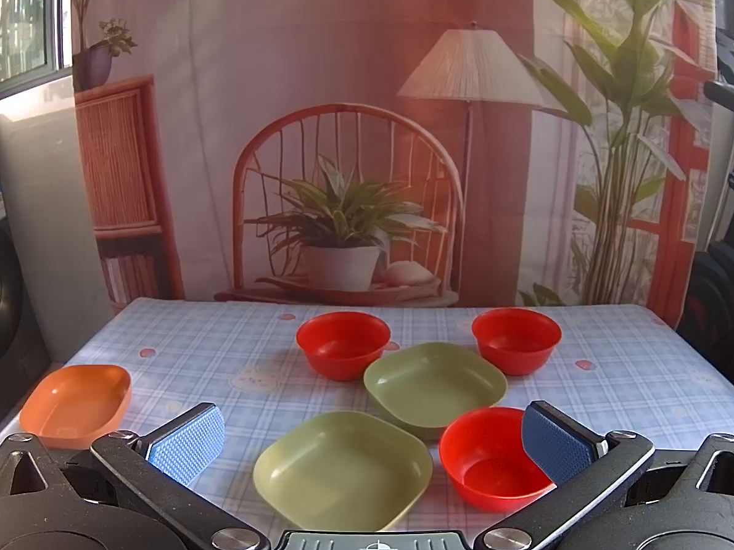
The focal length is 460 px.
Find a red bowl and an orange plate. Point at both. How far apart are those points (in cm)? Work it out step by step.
Red bowl: at (340, 343), depth ≈ 61.4 cm
Orange plate: at (77, 404), depth ≈ 49.7 cm
Gap across the image ≈ 35.0 cm
Depth gap = 61.4 - 49.7 = 11.7 cm
Total distance = √(gap across the image² + depth gap²) = √(35.0² + 11.7²) = 36.9 cm
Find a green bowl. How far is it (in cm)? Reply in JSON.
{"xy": [426, 385], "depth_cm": 54.0}
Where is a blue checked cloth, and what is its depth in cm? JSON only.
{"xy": [618, 368], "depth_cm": 55.9}
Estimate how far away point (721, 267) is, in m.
0.79
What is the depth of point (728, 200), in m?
0.79
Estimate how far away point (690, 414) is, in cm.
45.8
